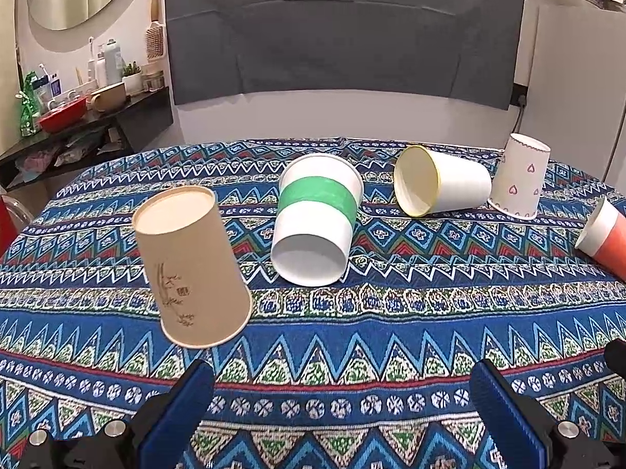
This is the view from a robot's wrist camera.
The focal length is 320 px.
- the green-banded white paper cup at 319,188 physical width (m): 0.055
- the heart-print cup at 522,167 ↔ the brown cup at 191,266 distance (m): 0.346
